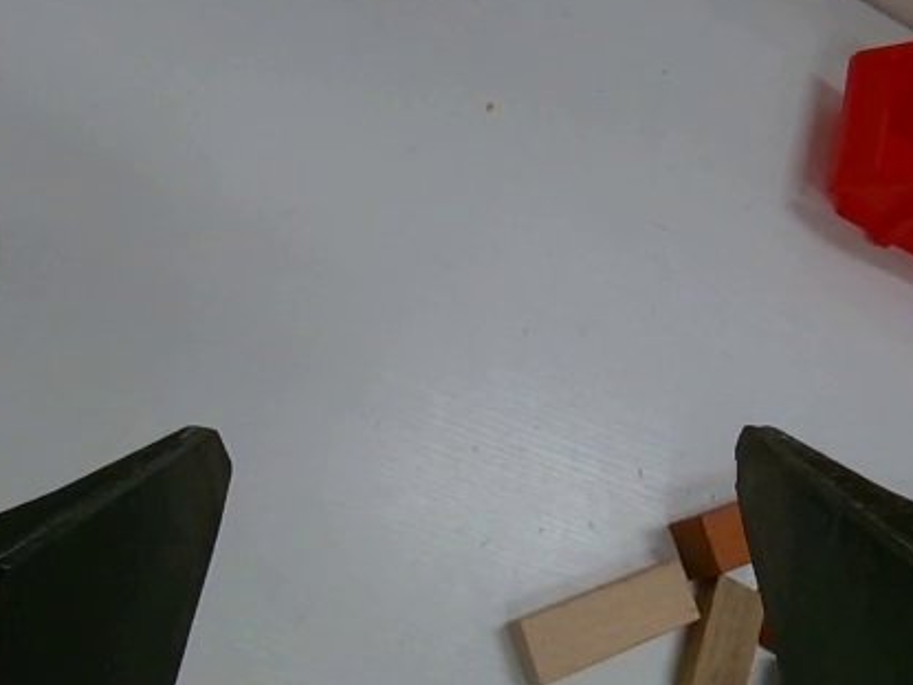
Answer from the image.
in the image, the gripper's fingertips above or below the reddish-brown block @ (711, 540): Above
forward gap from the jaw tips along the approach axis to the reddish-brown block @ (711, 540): 105 millimetres
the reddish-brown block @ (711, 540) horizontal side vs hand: Right
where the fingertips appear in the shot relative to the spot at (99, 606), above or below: Above
